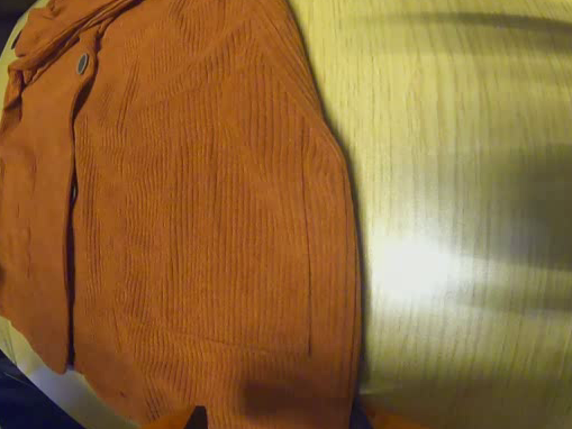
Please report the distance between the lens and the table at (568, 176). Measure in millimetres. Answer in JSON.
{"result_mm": 99}

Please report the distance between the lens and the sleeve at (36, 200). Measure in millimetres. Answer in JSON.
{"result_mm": 274}

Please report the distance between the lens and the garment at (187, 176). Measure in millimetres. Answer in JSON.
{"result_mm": 178}

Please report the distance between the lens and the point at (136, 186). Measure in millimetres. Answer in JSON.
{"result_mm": 197}

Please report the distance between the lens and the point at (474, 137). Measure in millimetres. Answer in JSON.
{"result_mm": 118}

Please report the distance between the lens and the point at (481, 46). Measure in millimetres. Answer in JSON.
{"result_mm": 116}

